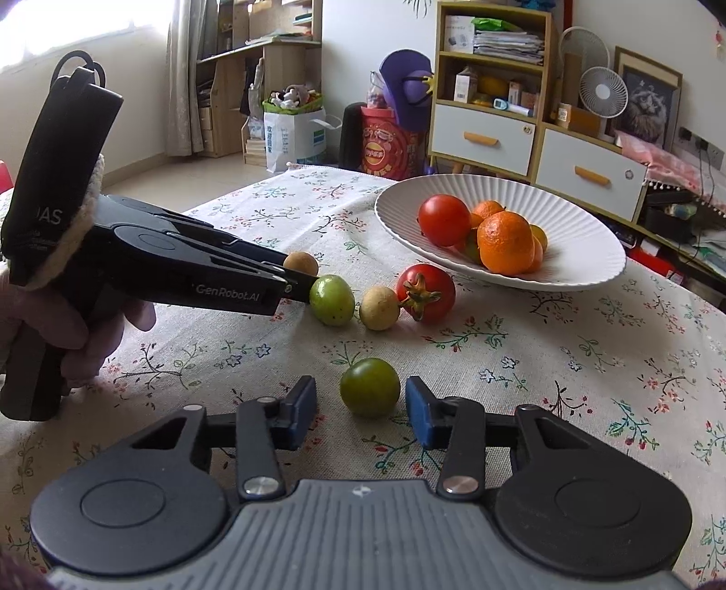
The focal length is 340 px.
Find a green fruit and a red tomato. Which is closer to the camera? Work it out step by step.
Green fruit: pixel (369, 385), depth ≈ 14.5 cm
Red tomato: pixel (424, 289), depth ≈ 19.0 cm
Comparison: 14.5 < 19.0
Closer to the camera: green fruit
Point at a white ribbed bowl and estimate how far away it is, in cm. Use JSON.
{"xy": [583, 257], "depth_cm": 22.6}
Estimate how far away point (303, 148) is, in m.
1.470
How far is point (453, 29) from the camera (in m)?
0.827
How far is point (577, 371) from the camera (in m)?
0.169
